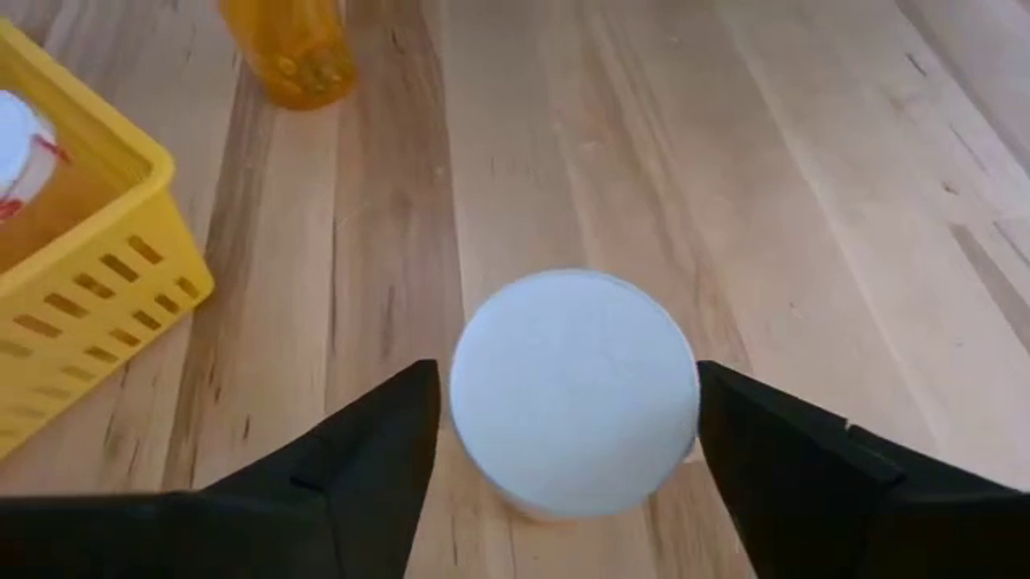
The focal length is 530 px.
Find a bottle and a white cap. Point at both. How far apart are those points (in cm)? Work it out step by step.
Bottle: at (287, 31), depth ≈ 18.3 cm
White cap: at (576, 394), depth ≈ 9.0 cm
Difference across the image ≈ 14.3 cm
Depth difference = 18.3 − 9.0 = 9.3 cm
Total distance = √(difference across the image² + depth difference²) = √(14.3² + 9.3²) = 17.1 cm
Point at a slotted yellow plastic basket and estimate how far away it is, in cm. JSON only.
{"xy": [116, 280], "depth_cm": 13.2}
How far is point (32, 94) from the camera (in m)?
0.147
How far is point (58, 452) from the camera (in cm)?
14.8
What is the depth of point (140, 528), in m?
0.036
